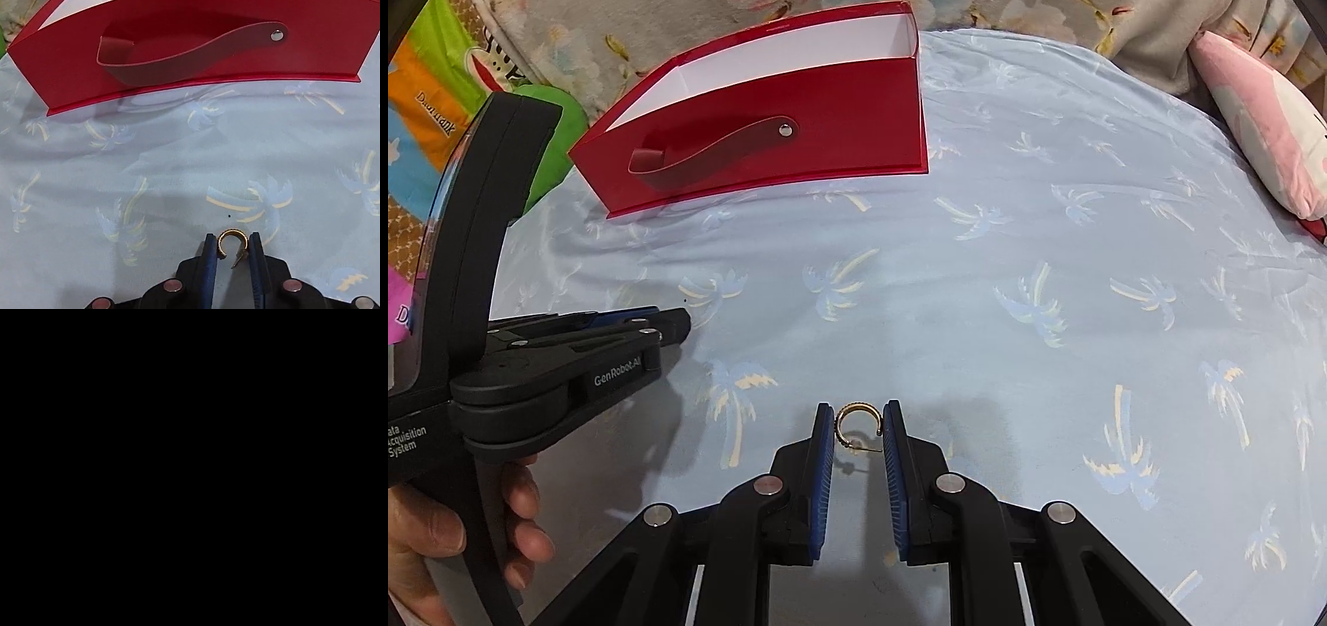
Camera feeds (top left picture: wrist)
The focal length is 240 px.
The estimated depth of the spot at (272,3) from the camera is 5.3 in.
Of the spot at (341,143) and the spot at (75,73), the more remote from the camera is the spot at (75,73).
Depth-wise, of the spot at (219,302) and the spot at (296,12), the nearer is the spot at (219,302).
